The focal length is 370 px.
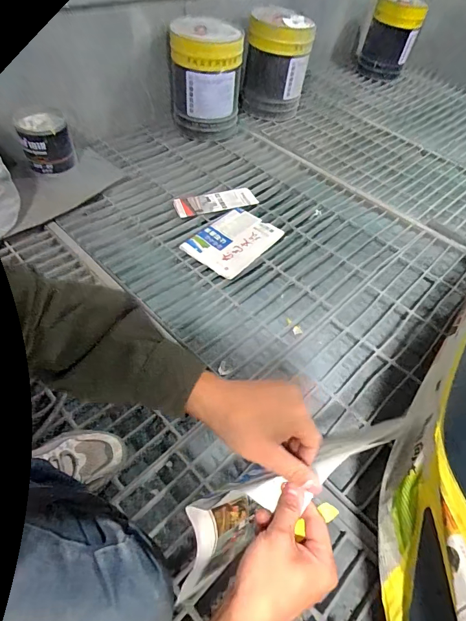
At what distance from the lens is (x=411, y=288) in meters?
1.122

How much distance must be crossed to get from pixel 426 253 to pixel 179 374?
1.103 meters

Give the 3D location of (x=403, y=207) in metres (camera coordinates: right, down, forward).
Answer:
(0.626, -0.379, 1.355)

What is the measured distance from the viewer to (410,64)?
2038mm

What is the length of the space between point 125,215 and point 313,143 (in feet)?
2.938

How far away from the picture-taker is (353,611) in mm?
601

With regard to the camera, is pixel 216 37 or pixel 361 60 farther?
pixel 361 60

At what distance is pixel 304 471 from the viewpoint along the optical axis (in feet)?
1.092

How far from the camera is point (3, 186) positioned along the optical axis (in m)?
0.904

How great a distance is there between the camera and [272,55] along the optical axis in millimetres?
1399

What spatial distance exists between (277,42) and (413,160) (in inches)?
28.48

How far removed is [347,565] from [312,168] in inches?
50.75

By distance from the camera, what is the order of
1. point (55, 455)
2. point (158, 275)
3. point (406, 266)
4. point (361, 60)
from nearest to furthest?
point (55, 455)
point (158, 275)
point (406, 266)
point (361, 60)

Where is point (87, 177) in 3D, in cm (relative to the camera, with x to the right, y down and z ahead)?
(-46.1, -42.2, 117.1)

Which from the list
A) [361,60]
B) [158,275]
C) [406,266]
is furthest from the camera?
[361,60]

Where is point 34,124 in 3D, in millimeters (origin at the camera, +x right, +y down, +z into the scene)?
(-547, -513, 1018)

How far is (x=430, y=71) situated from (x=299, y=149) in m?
1.141

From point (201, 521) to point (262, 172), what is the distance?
4.039 ft

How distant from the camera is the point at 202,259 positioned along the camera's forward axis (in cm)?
105.9

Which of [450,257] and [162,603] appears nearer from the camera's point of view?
[162,603]

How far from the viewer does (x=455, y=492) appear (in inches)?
13.16

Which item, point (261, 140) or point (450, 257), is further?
point (261, 140)

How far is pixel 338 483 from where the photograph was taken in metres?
0.741
